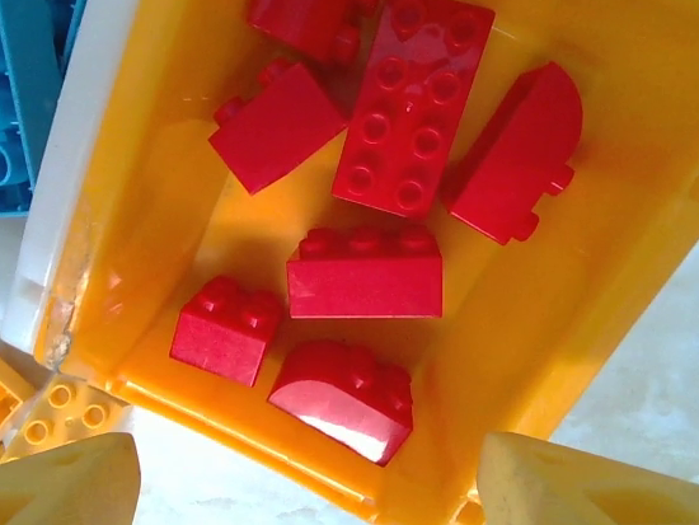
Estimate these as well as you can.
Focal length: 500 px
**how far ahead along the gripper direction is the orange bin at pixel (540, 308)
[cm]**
4

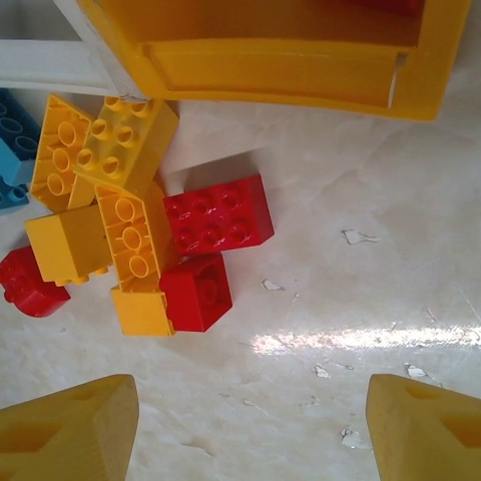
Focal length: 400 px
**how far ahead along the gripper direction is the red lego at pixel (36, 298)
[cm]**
16

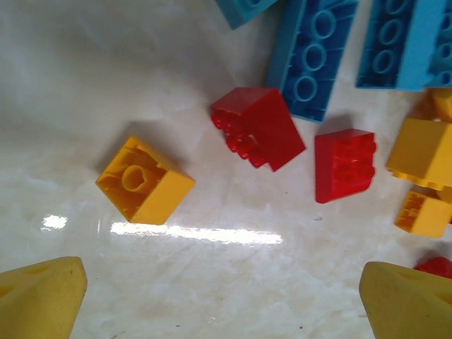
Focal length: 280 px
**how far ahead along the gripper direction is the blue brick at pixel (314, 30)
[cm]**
9

